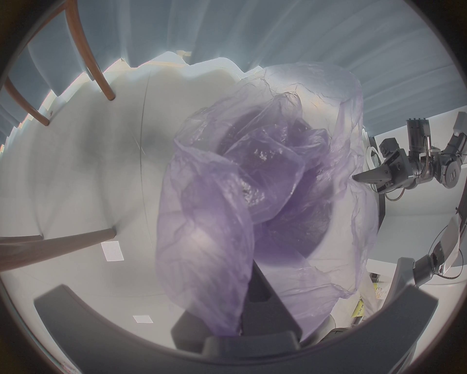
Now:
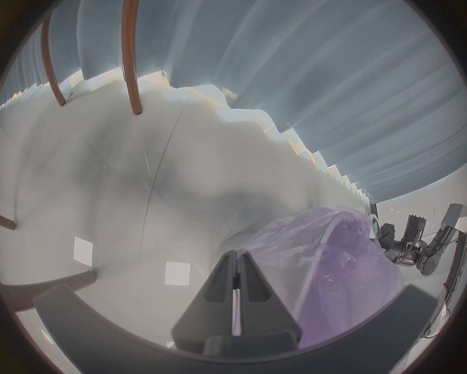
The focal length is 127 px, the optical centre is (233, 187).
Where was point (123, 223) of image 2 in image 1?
[126, 181]
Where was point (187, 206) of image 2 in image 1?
[171, 152]
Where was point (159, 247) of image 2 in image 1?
[157, 190]
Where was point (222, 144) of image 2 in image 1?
[189, 96]
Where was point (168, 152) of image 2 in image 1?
[145, 117]
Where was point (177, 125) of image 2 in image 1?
[147, 94]
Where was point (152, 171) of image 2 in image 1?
[137, 135]
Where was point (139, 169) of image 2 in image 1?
[126, 137]
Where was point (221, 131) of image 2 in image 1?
[186, 86]
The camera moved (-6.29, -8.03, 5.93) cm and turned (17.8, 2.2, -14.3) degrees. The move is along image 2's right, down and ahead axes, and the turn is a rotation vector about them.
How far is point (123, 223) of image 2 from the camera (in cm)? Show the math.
In image 1: (126, 181)
Lens distortion: too large to triangulate
Depth by eye ≈ 20.6 cm
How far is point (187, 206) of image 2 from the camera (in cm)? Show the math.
In image 1: (171, 152)
Lens distortion: too large to triangulate
Depth by eye ≈ 27.9 cm
